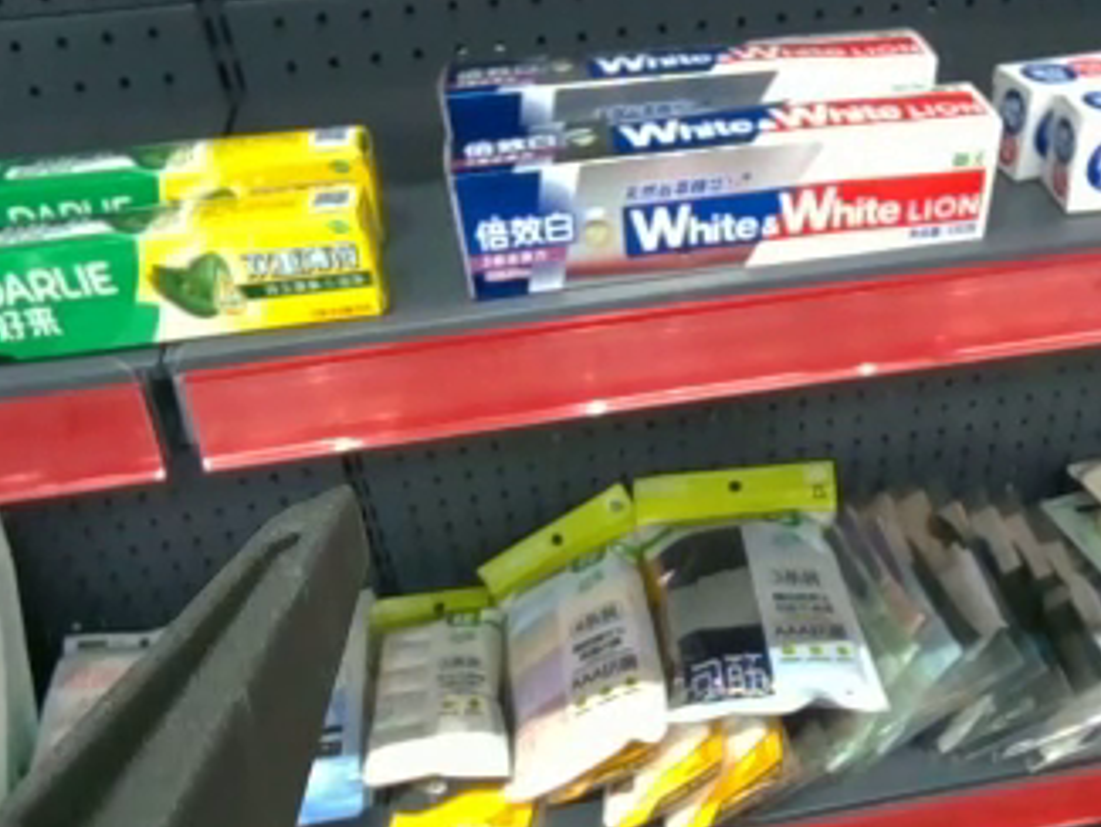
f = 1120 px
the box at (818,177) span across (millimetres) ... 62
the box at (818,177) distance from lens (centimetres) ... 46.3
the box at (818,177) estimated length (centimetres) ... 22.5
